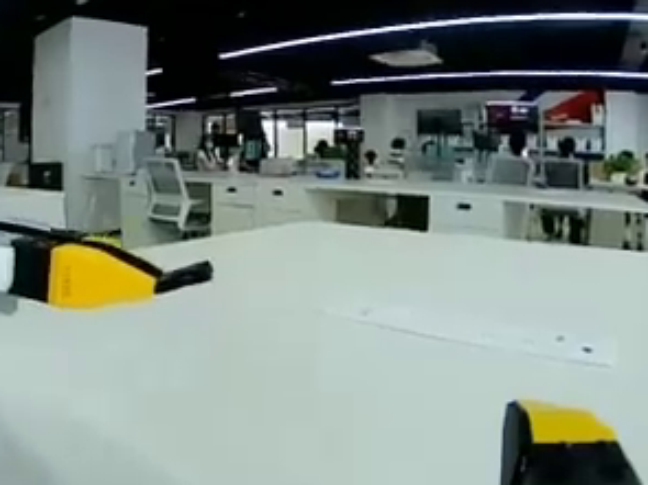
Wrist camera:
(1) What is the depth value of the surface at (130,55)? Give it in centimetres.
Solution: 466.5 centimetres
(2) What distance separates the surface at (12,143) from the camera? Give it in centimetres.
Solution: 469.5 centimetres
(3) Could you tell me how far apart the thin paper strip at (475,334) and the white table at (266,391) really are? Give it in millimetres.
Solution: 219 millimetres
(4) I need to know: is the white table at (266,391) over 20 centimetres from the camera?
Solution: yes
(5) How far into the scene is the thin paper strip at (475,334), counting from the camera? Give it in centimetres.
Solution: 42.8 centimetres
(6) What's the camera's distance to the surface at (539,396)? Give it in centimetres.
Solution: 29.8 centimetres
